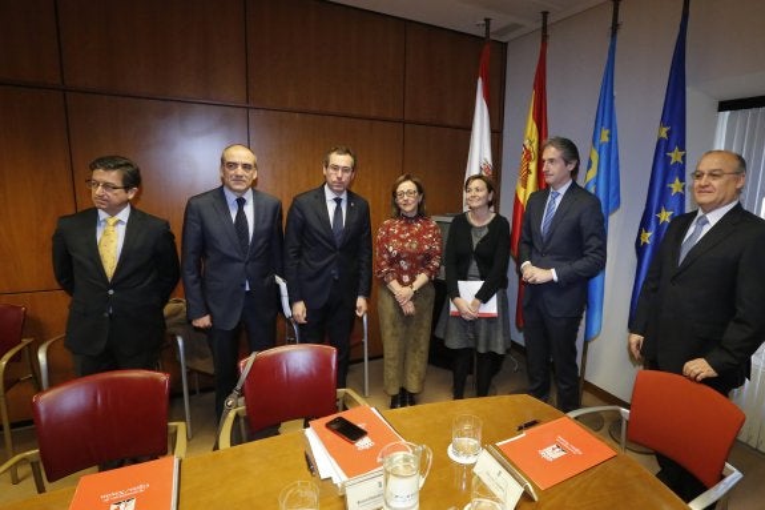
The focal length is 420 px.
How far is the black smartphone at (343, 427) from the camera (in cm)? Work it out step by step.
Opposite edges: (329, 420), (362, 439)
True span across the view: about 11.8 cm
Apparent span = sqrt((362 - 329)^2 + (439 - 420)^2) = 38 px
Depth = focal length * true span / apparent span = 420 * 11.8 / 38 = 130.4 cm
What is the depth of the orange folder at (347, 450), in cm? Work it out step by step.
Opposite edges: (341, 411), (378, 467)
True span across the view: about 20.4 cm
Apparent span = sqrt((378 - 341)^2 + (467 - 411)^2) = 67 px
Depth = focal length * true span / apparent span = 420 * 20.4 / 67 = 127.9 cm
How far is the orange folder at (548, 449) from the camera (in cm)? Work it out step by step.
Opposite edges: (496, 444), (616, 453)
True span across the view: about 37.2 cm
Apparent span = sqrt((616 - 496)^2 + (453 - 444)^2) = 120 px
Depth = focal length * true span / apparent span = 420 * 37.2 / 120 = 130.2 cm
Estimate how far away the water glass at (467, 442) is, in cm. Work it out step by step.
Opposite edges: (469, 414), (463, 463)
True span across the view: about 15.3 cm
Apparent span = sqrt((469 - 463)^2 + (463 - 414)^2) = 49 px
Depth = focal length * true span / apparent span = 420 * 15.3 / 49 = 131.1 cm
